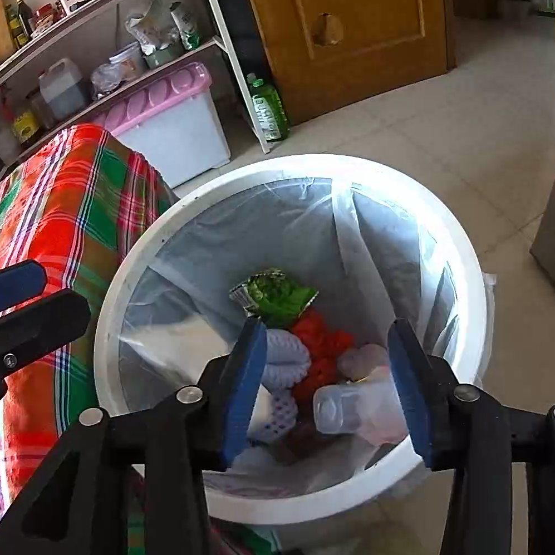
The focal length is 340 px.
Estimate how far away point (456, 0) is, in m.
1.828
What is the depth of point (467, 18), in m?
1.973
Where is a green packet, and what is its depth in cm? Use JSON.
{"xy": [269, 295], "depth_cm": 27.8}
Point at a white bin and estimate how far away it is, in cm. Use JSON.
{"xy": [349, 227], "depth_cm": 27.0}
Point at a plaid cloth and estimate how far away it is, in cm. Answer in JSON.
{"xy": [83, 200], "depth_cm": 26.3}
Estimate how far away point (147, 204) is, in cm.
38.2
